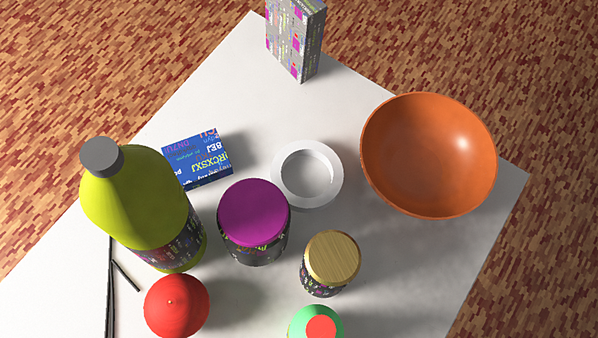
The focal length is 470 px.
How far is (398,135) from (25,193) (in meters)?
1.200

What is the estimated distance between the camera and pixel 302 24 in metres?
0.634

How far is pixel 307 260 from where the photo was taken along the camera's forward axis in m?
0.536

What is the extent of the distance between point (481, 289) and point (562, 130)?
637 millimetres

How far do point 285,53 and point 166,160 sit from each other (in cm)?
34.8

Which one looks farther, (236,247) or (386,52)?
(386,52)

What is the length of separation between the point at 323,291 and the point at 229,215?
14.7 cm

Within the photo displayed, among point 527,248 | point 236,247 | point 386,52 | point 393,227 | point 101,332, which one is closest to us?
point 236,247

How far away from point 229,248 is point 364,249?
19.6 cm

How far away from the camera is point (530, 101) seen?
1627mm

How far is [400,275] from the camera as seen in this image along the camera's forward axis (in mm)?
656

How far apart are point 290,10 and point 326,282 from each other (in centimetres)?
36.0

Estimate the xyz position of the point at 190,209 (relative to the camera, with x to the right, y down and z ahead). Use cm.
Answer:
(-12.1, 4.5, 52.4)

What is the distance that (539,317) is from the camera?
53.45 inches

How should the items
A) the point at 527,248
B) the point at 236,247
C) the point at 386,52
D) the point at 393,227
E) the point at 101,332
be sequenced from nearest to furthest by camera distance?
the point at 236,247 → the point at 101,332 → the point at 393,227 → the point at 527,248 → the point at 386,52

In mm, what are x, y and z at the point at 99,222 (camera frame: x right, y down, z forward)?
(-178, 48, 421)

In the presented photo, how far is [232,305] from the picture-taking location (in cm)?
62.9

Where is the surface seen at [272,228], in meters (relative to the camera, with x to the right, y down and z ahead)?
(-0.030, 0.069, 0.543)

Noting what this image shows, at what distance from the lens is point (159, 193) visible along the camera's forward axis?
0.424 m

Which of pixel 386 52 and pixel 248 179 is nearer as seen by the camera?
pixel 248 179

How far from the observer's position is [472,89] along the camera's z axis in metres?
1.634

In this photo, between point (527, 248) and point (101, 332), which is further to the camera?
point (527, 248)

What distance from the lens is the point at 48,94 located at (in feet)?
5.056
